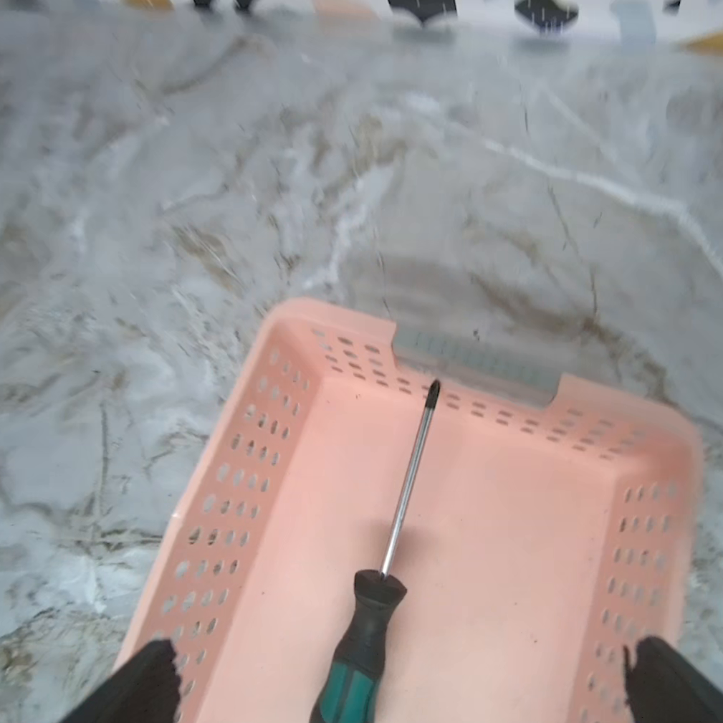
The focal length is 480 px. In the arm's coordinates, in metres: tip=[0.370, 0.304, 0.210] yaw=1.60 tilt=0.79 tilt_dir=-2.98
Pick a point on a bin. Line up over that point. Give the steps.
Bin: at (510, 559)
Spot straight below the gripper: (444, 593)
Gap right in the image ≈ 0.038 m
Gap up in the image ≈ 0.017 m
Image right, in the arm's axes = (cos(yaw), sin(yaw)) = (cos(1.60), sin(1.60)) = (-0.029, 1.000)
Image up, in the arm's axes = (-sin(yaw), cos(yaw)) = (-1.000, -0.029)
Move = gap right × image right + gap up × image up = 0.038 × (-0.029, 1.000) + 0.017 × (-1.000, -0.029) = (-0.018, 0.038) m
Target = tip + move = (0.370, 0.304) + (-0.018, 0.038) = (0.352, 0.342) m
Distance to move = √((-0.018)² + 0.038²) = 0.042 m
Lined up before the move (within 0.02 m)? 0.042 ≥ 0.02, so no
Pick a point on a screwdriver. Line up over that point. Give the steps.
Screwdriver: at (361, 679)
Spot straight below the gripper: (444, 593)
Gap right in the image ≈ -0.039 m
Gap up in the image ≈ -0.034 m
Image right, in the arm's axes = (cos(yaw), sin(yaw)) = (cos(1.60), sin(1.60)) = (-0.029, 1.000)
Image up, in the arm's axes = (-sin(yaw), cos(yaw)) = (-1.000, -0.029)
Move = gap right × image right + gap up × image up = -0.039 × (-0.029, 1.000) + (-0.034) × (-1.000, -0.029) = (0.035, -0.038) m
Target = tip + move = (0.370, 0.304) + (0.035, -0.038) = (0.405, 0.266) m
Distance to move = √(0.035² + (-0.038)²) = 0.052 m
Lined up before the move (within 0.02 m)? 0.052 ≥ 0.02, so no
